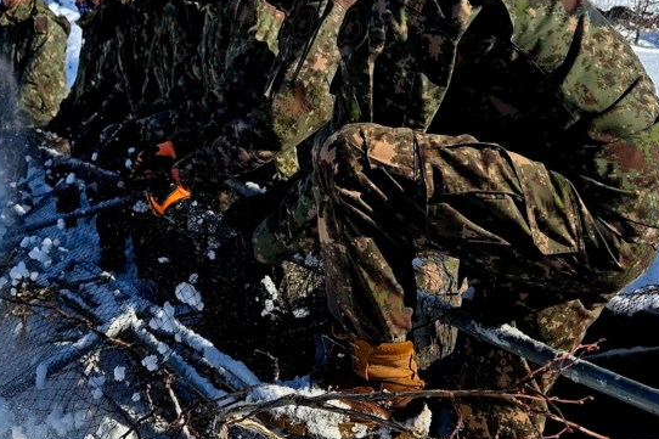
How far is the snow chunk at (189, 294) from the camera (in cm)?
335.5
